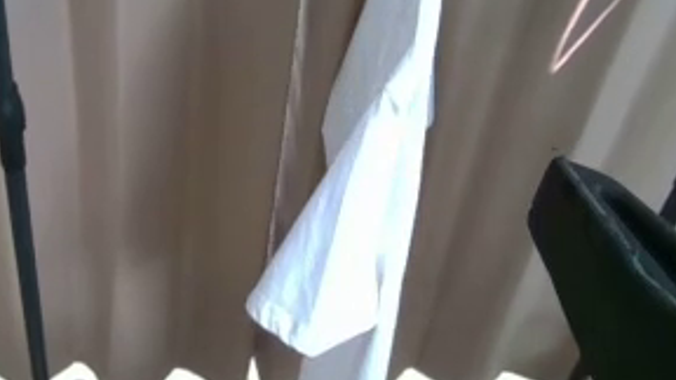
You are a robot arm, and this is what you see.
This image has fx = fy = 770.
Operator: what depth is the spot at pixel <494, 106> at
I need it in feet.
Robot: From the lens, the spot at pixel <494, 106> is about 4.0 feet away.
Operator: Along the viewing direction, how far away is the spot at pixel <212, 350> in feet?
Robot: The spot at pixel <212, 350> lies at roughly 4.7 feet from the camera.
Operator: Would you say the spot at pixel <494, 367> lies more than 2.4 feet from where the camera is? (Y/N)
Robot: Y.
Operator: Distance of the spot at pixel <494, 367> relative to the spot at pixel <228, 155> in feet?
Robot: The spot at pixel <228, 155> and the spot at pixel <494, 367> sit about 2.4 feet from each other.
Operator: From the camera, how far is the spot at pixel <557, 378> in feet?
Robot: In camera coordinates, the spot at pixel <557, 378> has a depth of 5.4 feet.
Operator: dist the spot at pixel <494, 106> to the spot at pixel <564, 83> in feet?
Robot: The direct distance between the spot at pixel <494, 106> and the spot at pixel <564, 83> works out to 0.3 feet.
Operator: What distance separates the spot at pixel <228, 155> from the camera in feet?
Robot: Judging by eye, the spot at pixel <228, 155> is 3.8 feet from the camera.
